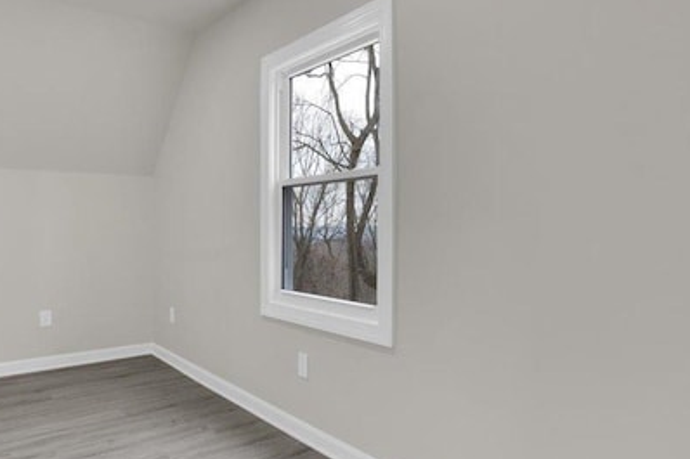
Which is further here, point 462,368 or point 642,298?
point 462,368

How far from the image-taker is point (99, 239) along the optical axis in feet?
14.4

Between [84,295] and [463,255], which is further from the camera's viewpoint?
[84,295]

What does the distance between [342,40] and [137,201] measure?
108 inches

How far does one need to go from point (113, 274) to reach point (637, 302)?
13.3ft

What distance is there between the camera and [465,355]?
6.55 ft

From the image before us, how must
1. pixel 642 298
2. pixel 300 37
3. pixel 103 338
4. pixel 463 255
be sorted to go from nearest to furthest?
pixel 642 298 → pixel 463 255 → pixel 300 37 → pixel 103 338

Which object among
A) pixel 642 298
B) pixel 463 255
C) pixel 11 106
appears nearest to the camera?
pixel 642 298

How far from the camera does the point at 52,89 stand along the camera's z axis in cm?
374

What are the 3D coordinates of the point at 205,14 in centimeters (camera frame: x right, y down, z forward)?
(-95, -145, 361)

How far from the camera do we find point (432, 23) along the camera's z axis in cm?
215

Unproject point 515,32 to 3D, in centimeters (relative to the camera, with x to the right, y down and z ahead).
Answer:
(59, -69, 187)

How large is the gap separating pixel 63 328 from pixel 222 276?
1.63 metres

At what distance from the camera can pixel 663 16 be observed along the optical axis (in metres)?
1.51

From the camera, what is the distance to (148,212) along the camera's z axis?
4657mm

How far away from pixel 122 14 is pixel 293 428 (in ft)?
9.61

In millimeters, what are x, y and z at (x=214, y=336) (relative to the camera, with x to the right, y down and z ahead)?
(-924, 760, 3693)

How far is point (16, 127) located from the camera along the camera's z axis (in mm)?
3789

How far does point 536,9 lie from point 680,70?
532 mm

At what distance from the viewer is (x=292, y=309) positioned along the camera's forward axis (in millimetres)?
2885

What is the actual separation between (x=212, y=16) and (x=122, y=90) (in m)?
0.95

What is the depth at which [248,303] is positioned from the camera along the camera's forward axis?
10.8 ft
